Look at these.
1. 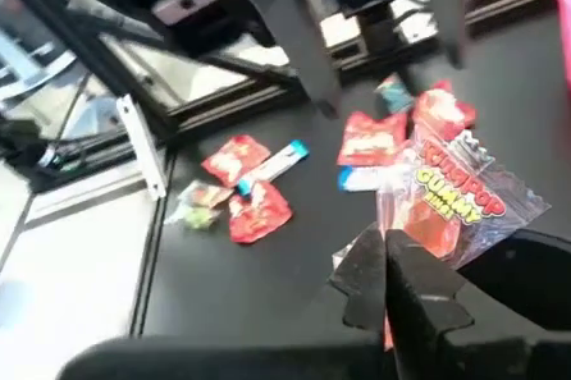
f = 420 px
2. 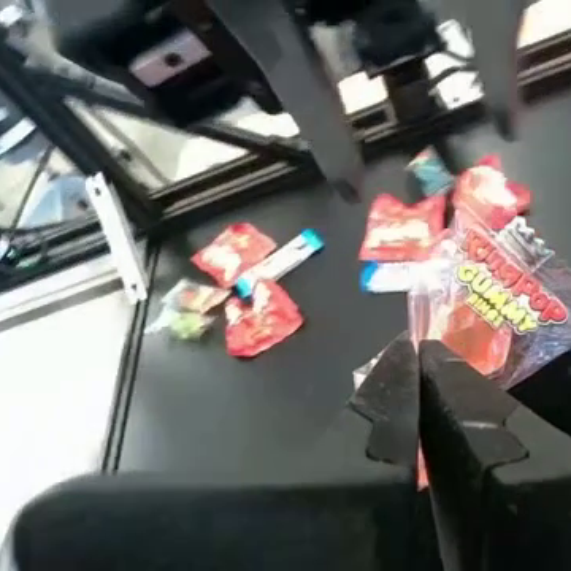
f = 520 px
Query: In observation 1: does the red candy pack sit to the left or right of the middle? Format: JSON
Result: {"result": "right"}
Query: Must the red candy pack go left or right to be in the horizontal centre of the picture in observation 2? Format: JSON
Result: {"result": "left"}
